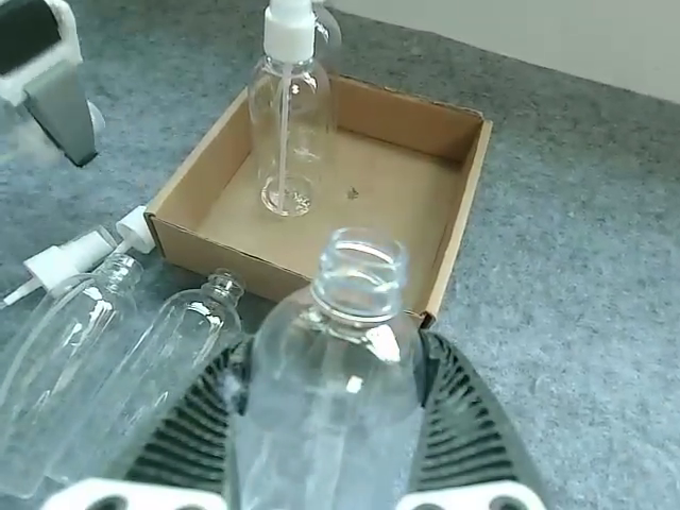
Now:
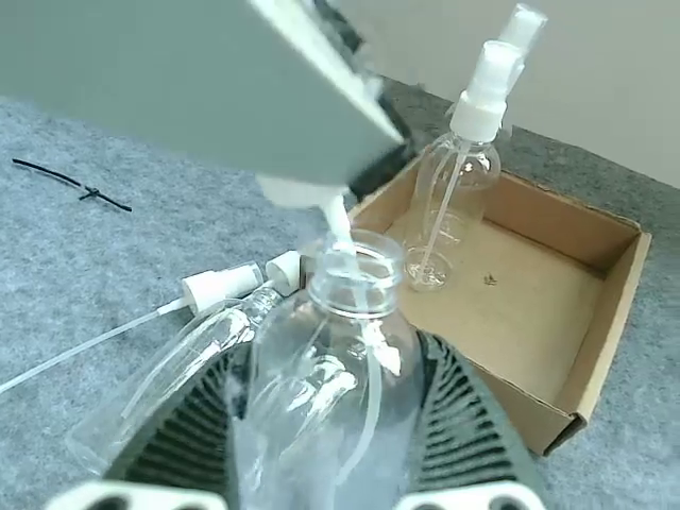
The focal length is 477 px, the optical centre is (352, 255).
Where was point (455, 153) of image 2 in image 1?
[279, 78]
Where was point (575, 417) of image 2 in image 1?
[425, 315]
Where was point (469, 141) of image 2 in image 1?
[289, 63]
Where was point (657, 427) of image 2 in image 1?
[509, 300]
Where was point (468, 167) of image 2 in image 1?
[294, 89]
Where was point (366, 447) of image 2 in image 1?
hidden
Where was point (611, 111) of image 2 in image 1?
out of view
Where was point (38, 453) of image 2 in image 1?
out of view
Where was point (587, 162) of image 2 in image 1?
[440, 48]
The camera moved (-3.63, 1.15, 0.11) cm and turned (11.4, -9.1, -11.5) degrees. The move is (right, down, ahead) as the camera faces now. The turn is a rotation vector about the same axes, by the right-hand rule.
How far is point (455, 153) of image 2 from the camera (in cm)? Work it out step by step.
Match in image 1: (279, 78)
Lens distortion: small
With the camera's turn undone = (279, 78) rotated by (-11.4, 9.1, 11.5) degrees = (382, 177)
Parallax in x = 382 - 455 = -73 px
Pixels from centre = 382 - 352 = 30 px
Depth = (focal length * move right - pixels from centre * move ahead) / parallax = (477 * (-3.63) - 30 * 0.11) / (-73) = (-1731.51 - 3.3) / (-73) = -1734.81 / (-73) = 23.8 cm
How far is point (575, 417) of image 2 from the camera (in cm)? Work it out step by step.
Match in image 1: (425, 315)
Lens distortion: small
With the camera's turn undone = (425, 315) rotated by (-11.4, 9.1, 11.5) degrees = (486, 442)
Parallax in x = 486 - 575 = -89 px
Pixels from centre = 486 - 352 = 134 px
Depth = (focal length * move right - pixels from centre * move ahead) / parallax = (477 * (-3.63) - 134 * 0.11) / (-89) = (-1731.51 - 14.74) / (-89) = -1746.25 / (-89) = 19.6 cm
